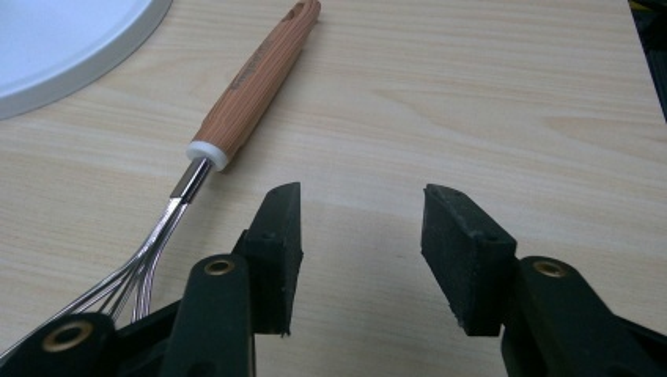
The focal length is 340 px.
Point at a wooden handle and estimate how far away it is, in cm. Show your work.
Pixel: (232, 118)
Endpoints: (244, 67), (277, 89)
Size in the image = √((277 - 244)² + (89 - 67)²) = 40 px
Physical size ≈ 1.8 cm
Distance from the camera = focal length · physical size / size in the image = 340 · 1.8 / 40 = 15.3 cm
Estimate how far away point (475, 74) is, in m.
0.185
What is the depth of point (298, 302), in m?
0.134
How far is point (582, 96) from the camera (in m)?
0.176
